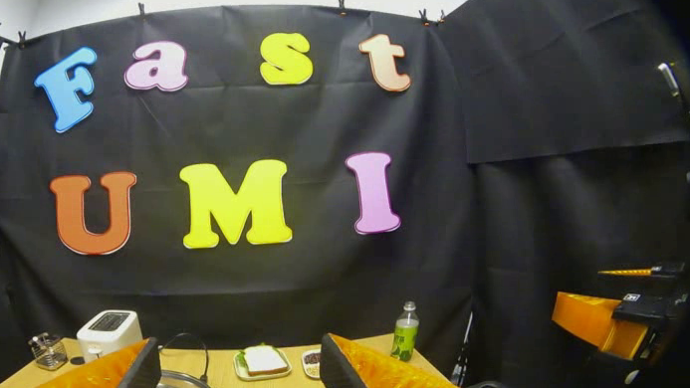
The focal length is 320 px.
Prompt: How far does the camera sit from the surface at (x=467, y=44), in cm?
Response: 107.8 cm

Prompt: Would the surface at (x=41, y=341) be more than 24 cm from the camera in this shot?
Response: yes

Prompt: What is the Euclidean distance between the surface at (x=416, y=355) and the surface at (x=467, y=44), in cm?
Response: 121.5 cm

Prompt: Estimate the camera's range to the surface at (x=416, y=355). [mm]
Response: 752 mm

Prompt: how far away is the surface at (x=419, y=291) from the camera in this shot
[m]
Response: 1.050 m

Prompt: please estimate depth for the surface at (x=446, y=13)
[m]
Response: 1.301 m

